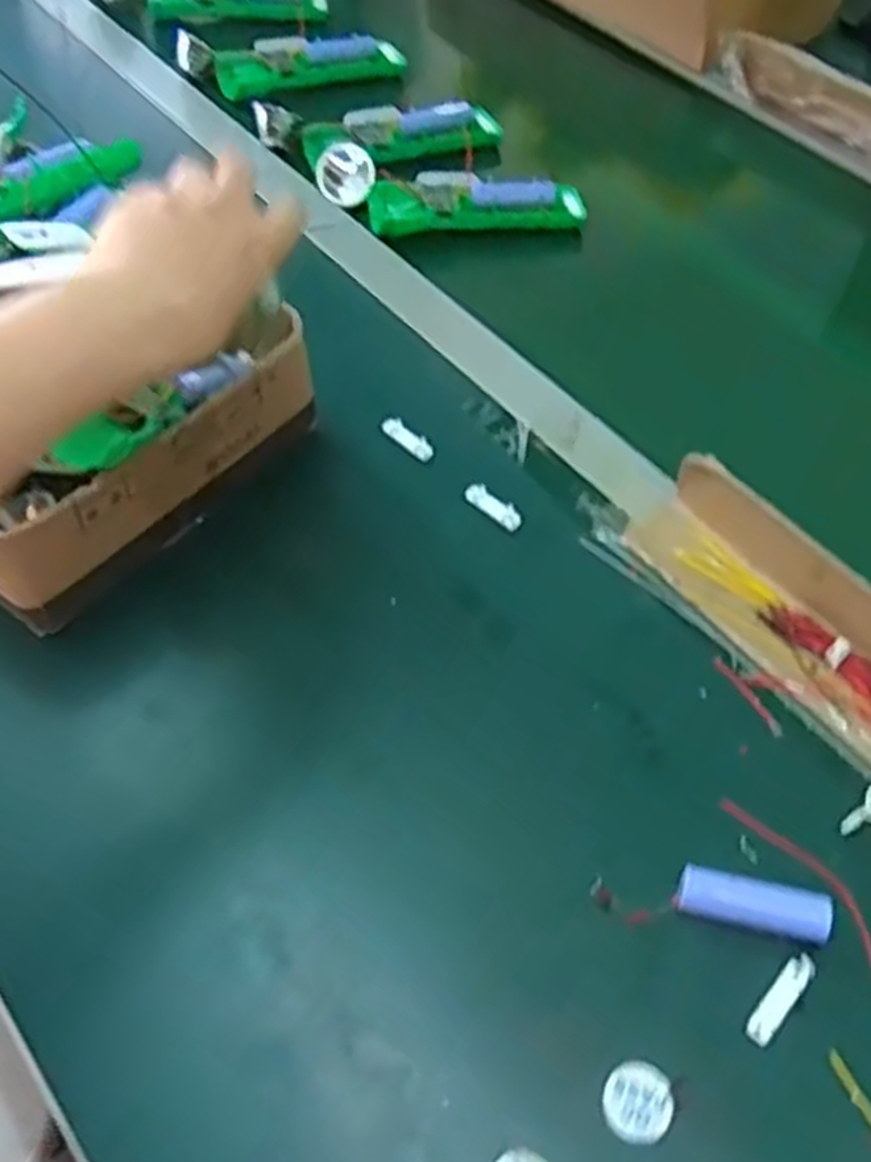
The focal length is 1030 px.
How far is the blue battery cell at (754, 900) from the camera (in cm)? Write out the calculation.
Endpoints: (677, 887), (833, 923)
True size ≈ 7.1 cm
Size in pixels = √((833 - 677)² + (923 - 887)²) = 160 px
Distance from the camera = focal length · true size / size in pixels = 1030 · 7.1 / 160 = 45.7 cm
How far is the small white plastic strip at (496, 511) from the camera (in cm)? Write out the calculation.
Endpoints: (467, 487), (521, 525)
True size ≈ 3.9 cm
Size in pixels = √((521 - 467)² + (525 - 487)²) = 66 px
Distance from the camera = focal length · true size / size in pixels = 1030 · 3.9 / 66 = 60.9 cm
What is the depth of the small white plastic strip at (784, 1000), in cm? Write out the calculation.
Endpoints: (809, 955), (752, 1042)
True size ≈ 4.4 cm
Size in pixels = √((809 - 752)² + (1042 - 955)²) = 104 px
Distance from the camera = focal length · true size / size in pixels = 1030 · 4.4 / 104 = 43.6 cm
